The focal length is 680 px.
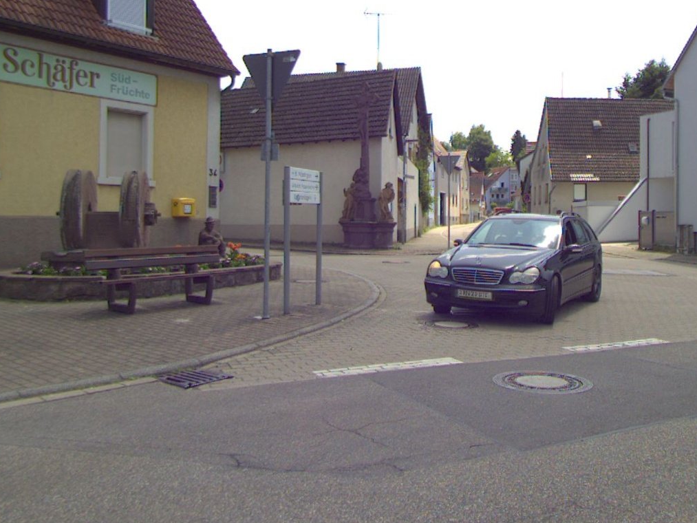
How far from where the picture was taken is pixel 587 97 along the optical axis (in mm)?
46754

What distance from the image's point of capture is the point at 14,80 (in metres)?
13.8

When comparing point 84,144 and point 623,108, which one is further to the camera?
point 623,108

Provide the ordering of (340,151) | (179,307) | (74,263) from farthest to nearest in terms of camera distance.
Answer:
(340,151), (74,263), (179,307)

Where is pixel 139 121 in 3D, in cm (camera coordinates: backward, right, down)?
(-1615, -491, -320)

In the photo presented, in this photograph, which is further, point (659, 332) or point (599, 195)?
point (599, 195)

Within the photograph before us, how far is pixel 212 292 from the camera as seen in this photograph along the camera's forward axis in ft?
34.6

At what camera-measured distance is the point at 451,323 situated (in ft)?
27.7

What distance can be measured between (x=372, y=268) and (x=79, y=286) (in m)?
6.97

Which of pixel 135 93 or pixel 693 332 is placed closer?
pixel 693 332

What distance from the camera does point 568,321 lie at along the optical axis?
8697 mm

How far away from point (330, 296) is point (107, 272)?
3070mm

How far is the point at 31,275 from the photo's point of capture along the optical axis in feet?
32.4

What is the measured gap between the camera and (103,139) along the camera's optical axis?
1561cm

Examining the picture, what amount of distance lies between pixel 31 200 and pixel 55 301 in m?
5.81

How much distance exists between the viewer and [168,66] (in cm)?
1649

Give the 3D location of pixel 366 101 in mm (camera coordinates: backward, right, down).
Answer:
(-26182, 736, -6029)

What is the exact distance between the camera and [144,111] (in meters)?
16.1

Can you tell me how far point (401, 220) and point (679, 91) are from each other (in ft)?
49.5

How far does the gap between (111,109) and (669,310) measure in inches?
488

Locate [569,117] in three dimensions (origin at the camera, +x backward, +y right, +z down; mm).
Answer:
(-45966, 15481, -9660)

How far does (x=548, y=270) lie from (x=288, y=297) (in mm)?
3690

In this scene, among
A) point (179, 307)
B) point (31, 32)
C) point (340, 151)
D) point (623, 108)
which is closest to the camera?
point (179, 307)
